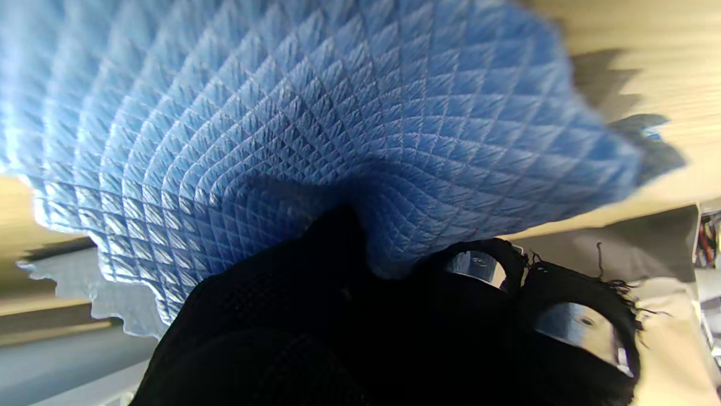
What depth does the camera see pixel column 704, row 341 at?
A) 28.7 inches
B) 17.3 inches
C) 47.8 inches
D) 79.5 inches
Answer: B
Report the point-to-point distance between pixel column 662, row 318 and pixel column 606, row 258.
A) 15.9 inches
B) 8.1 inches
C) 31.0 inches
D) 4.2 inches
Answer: D
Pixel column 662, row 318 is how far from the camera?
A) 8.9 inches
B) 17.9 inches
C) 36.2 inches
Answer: B
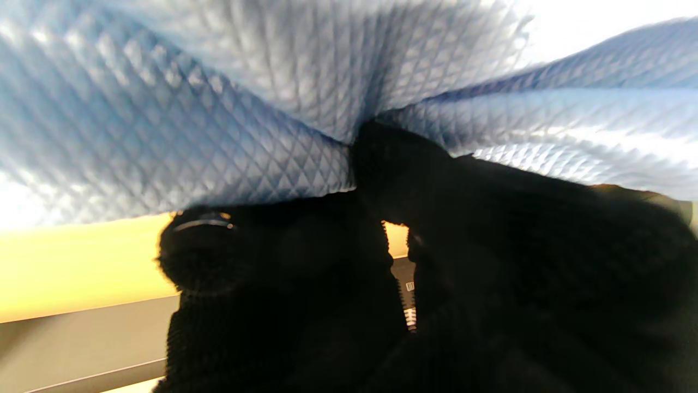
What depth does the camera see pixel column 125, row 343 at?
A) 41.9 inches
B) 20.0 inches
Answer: B
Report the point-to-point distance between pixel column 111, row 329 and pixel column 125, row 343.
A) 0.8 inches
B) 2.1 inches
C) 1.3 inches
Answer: C
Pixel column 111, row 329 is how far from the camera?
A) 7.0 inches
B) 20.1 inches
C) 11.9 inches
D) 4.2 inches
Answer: B
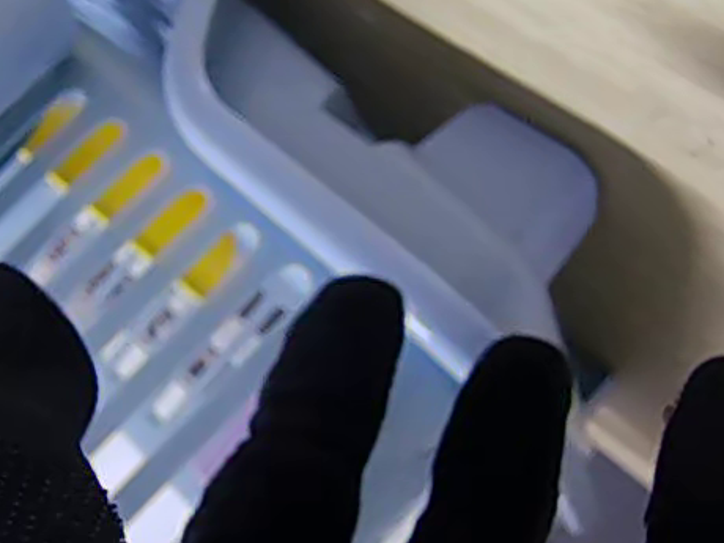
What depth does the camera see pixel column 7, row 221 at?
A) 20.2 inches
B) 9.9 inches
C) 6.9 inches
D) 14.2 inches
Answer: B
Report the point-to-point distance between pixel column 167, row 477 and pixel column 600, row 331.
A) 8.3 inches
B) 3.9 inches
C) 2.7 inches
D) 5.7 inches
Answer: A
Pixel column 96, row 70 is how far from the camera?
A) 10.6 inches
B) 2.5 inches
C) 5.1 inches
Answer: A
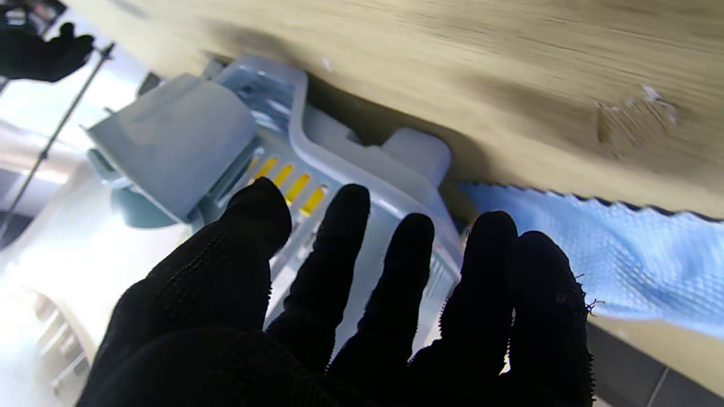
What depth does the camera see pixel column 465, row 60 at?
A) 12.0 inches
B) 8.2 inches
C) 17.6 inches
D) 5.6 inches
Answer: D
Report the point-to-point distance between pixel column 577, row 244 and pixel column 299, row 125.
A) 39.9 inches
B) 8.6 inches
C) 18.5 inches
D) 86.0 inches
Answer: B
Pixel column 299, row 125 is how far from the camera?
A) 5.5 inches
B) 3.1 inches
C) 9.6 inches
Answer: C
